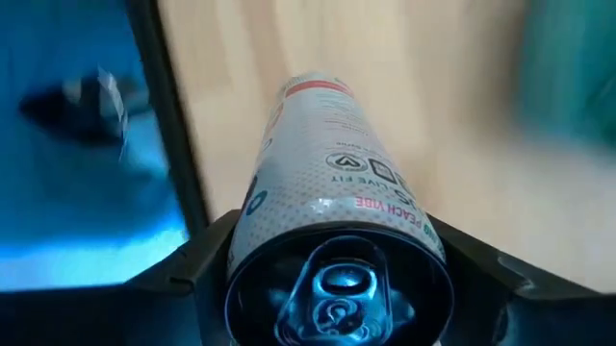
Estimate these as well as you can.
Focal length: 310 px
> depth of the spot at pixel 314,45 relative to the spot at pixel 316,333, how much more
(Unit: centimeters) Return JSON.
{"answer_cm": 16.9}
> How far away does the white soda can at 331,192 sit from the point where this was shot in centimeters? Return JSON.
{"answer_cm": 7.4}
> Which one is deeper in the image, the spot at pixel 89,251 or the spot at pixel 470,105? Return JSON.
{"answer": "spot at pixel 89,251"}
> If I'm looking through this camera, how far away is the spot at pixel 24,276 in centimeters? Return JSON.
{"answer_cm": 32.6}
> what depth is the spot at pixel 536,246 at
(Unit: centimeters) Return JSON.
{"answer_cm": 23.6}
